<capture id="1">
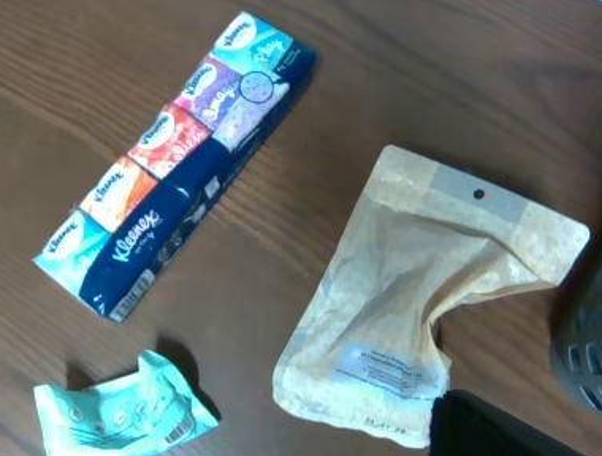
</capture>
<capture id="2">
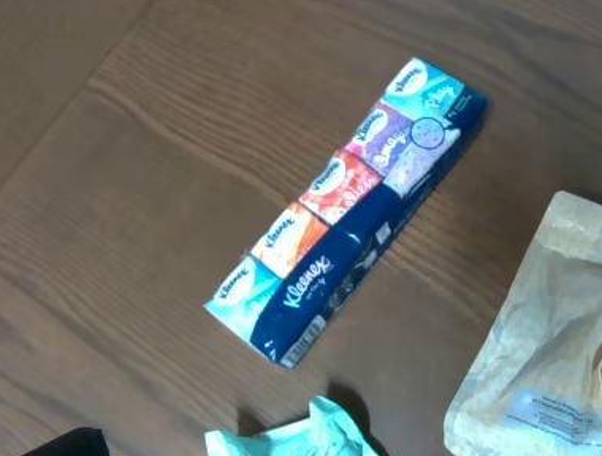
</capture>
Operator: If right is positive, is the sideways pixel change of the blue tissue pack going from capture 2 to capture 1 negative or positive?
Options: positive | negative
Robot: negative
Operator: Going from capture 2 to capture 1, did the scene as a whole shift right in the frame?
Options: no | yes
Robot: no
